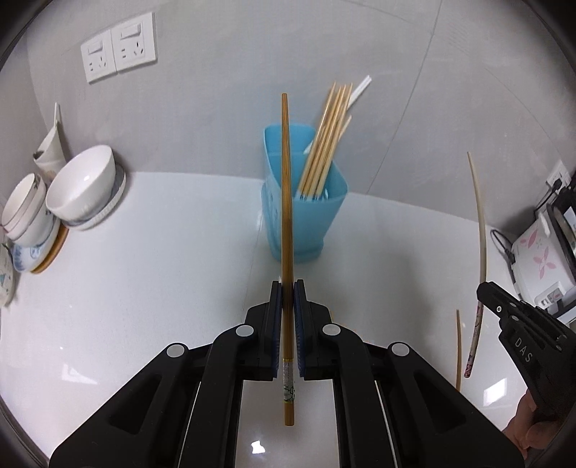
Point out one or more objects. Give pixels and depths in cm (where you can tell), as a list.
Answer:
- blue utensil holder (310,223): 27.7 cm
- brown chopstick (286,187)

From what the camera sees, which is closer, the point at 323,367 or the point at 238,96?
the point at 323,367

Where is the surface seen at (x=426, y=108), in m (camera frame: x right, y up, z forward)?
(0.231, 0.210, 0.263)

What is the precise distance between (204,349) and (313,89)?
1.106ft

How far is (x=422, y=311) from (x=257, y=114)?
429mm

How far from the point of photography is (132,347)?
227 mm

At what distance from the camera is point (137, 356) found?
221mm

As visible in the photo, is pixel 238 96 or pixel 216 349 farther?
pixel 238 96

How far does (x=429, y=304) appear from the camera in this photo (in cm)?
32.3

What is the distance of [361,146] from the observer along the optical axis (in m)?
0.345

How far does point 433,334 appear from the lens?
0.288 meters

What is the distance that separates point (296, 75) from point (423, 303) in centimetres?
42.3

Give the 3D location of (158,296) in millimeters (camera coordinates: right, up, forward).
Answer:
(-189, -90, 281)

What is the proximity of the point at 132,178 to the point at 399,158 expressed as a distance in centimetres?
57.4

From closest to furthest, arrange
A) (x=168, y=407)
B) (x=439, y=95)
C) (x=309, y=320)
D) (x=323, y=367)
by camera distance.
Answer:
(x=168, y=407) → (x=323, y=367) → (x=309, y=320) → (x=439, y=95)

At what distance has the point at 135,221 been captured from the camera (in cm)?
35.2

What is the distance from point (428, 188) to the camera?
1.299ft

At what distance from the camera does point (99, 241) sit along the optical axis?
314 mm
